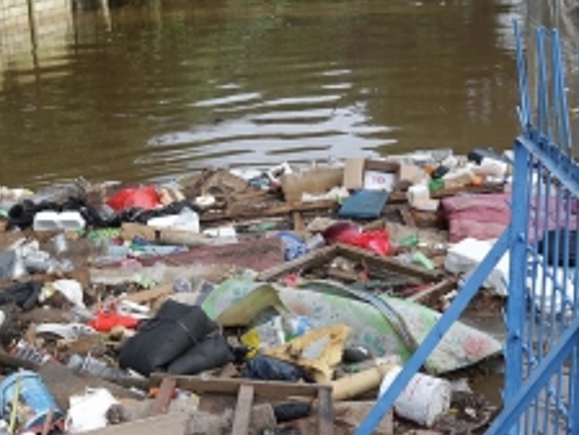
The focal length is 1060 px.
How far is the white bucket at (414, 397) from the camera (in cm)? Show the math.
Endpoints: (379, 386), (450, 407)
Actual size ~ 34.6 cm
Apparent size = sqrt((450 - 379)**2 + (407 - 386)**2) = 74 px
Distance = focal length * actual size / apparent size = 1060 * 34.6 / 74 = 495.6 cm
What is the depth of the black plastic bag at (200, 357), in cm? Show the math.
Endpoints: (167, 373), (229, 343)
Actual size ~ 35.9 cm
Apparent size = sqrt((229 - 167)**2 + (373 - 343)**2) = 69 px
Distance = focal length * actual size / apparent size = 1060 * 35.9 / 69 = 551.5 cm
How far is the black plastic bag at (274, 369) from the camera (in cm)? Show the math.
Endpoints: (244, 365), (304, 373)
Actual size ~ 31.1 cm
Apparent size = sqrt((304 - 244)**2 + (373 - 365)**2) = 61 px
Distance = focal length * actual size / apparent size = 1060 * 31.1 / 61 = 540.4 cm
